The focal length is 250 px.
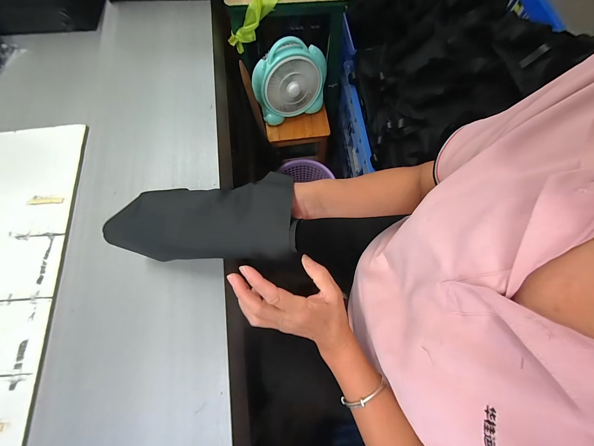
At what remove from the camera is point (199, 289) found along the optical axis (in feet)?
1.483

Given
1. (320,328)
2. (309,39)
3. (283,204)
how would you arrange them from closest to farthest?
(320,328) → (283,204) → (309,39)

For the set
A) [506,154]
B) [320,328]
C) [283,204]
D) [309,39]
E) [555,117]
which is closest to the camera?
[555,117]

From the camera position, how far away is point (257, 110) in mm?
779

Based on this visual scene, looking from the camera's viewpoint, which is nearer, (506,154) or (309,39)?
(506,154)

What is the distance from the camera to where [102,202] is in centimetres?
49.4

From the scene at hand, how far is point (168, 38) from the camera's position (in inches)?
24.33

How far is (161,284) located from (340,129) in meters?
0.957

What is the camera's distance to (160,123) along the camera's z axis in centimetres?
55.3

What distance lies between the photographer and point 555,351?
0.462 ft

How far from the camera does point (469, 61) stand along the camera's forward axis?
648mm

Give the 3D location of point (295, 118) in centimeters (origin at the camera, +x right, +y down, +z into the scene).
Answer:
(-0.7, -37.1, 90.6)

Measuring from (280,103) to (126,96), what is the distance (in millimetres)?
444

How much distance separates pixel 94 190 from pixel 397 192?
1.856 feet

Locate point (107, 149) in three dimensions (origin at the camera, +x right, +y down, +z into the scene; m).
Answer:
(-0.395, -0.154, 0.532)

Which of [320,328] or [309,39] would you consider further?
[309,39]

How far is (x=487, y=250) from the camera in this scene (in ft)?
0.667

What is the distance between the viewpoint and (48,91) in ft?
1.941

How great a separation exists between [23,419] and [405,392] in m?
0.548

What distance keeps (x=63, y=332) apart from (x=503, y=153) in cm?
64.6

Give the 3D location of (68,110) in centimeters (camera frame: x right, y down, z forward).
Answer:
(-51.1, -25.2, 56.9)

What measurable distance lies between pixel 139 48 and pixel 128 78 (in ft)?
0.299

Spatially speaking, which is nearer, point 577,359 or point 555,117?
point 577,359
